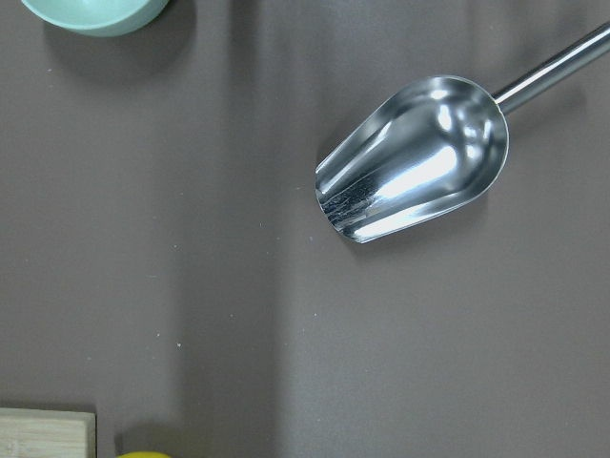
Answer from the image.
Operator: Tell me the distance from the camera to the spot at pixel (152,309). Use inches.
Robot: I'd say 14.6 in.
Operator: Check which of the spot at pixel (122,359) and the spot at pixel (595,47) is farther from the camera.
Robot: It would be the spot at pixel (122,359).
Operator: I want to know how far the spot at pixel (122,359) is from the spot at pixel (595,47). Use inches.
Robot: roughly 16.9 in
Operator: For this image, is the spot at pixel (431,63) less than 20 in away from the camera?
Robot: yes
